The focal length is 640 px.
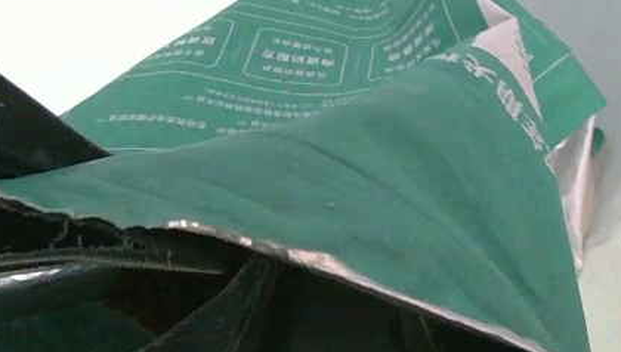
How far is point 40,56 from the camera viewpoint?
1.725 ft

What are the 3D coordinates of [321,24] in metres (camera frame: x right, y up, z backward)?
(0.004, 0.052, -0.219)

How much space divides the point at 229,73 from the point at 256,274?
0.088 m

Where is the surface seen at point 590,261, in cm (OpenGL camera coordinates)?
(16.8, -5.1, -37.2)

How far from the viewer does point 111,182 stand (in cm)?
10.1

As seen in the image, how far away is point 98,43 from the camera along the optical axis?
50.8cm

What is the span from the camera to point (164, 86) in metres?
0.185

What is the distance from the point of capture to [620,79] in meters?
0.374

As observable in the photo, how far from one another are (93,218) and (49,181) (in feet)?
0.040

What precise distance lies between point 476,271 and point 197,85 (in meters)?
0.114

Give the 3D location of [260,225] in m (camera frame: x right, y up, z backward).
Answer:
(-0.007, -0.007, -0.091)

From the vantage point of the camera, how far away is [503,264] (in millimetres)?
105

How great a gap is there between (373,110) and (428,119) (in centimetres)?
1.1

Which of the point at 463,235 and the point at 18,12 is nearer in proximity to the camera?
the point at 463,235

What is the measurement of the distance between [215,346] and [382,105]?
0.056 m

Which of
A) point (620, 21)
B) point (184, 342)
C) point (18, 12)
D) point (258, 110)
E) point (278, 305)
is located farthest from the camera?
point (18, 12)

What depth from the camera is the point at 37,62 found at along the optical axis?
0.527 meters

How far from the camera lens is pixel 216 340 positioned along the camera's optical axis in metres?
0.089

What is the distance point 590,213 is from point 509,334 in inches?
12.33

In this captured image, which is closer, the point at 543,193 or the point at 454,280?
the point at 454,280

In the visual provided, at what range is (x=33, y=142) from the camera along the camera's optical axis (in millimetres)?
102

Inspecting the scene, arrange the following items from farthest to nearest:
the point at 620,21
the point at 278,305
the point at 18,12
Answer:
1. the point at 18,12
2. the point at 620,21
3. the point at 278,305

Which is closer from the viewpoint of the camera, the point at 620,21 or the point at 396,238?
the point at 396,238
